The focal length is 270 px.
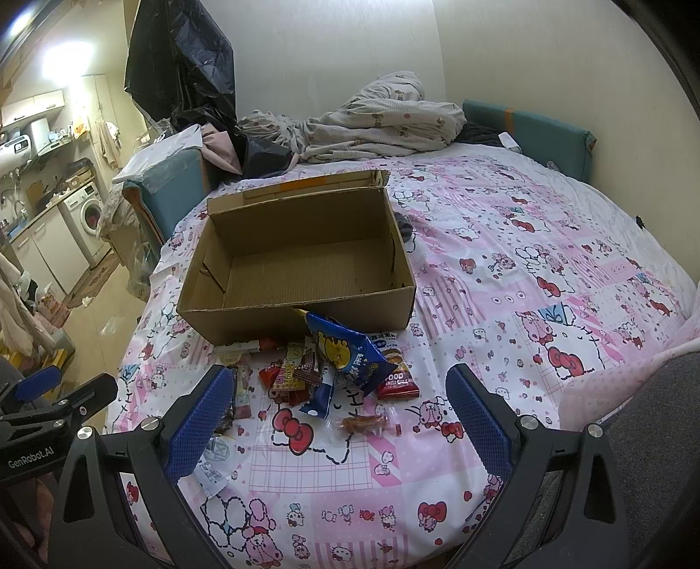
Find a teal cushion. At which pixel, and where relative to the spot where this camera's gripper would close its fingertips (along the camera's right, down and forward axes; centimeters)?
[525,131], offset (83.9, -75.5, 70.7)

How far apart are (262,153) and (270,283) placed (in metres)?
0.782

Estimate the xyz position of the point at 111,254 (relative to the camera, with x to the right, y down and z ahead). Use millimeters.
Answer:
(-2337, -376, 2018)

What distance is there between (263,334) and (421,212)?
0.419 metres

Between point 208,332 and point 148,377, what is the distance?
13.2 centimetres

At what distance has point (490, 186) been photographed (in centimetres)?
63.9

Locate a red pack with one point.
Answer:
(396, 372)

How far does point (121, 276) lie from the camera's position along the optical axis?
159.7 cm

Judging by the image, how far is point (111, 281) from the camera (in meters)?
1.589

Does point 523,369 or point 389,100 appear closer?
point 523,369

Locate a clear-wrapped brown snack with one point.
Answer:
(363, 425)

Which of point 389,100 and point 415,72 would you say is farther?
point 415,72

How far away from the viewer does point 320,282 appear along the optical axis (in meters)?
0.410

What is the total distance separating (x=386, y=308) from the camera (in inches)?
11.71

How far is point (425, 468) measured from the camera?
20.0cm

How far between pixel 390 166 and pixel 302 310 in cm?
76.9

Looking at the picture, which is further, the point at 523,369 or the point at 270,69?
the point at 270,69

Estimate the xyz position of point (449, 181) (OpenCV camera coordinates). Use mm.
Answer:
(316, -313, 679)

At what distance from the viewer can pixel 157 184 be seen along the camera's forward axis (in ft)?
1.859

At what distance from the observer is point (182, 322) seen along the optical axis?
0.411 meters

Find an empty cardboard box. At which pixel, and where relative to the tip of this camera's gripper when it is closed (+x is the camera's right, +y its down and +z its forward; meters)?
(302, 258), offset (-0.062, -0.091, 0.314)

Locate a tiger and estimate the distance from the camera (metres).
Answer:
(346, 350), 0.261 metres
